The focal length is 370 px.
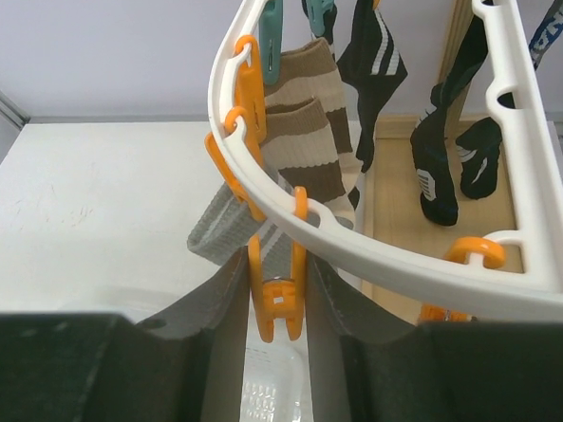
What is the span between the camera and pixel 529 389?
0.03m

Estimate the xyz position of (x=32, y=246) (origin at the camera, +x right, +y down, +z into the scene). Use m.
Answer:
(-0.465, 0.066, 0.683)

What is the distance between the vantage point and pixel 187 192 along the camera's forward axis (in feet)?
2.23

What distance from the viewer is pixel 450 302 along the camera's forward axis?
0.11m

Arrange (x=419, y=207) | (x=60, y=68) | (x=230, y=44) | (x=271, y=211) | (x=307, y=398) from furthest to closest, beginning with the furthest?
(x=60, y=68) > (x=419, y=207) > (x=307, y=398) > (x=230, y=44) > (x=271, y=211)

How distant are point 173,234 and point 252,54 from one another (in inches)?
19.69

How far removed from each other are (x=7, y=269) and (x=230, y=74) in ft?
2.33

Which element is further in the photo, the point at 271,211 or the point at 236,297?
the point at 271,211

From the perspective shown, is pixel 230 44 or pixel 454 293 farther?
pixel 230 44

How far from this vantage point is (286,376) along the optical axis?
47.6 cm

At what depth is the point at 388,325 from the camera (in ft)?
0.24

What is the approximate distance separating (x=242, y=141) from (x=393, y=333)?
9.7 centimetres

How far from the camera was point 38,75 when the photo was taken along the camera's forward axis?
0.76 m

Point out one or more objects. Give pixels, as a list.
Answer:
- hanger (402, 255)

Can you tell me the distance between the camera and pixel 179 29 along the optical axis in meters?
0.61

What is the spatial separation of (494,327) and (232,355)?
0.07m

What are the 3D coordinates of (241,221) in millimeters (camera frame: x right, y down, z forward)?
(-20, 5, 190)

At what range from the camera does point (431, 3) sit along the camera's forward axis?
20.08 inches
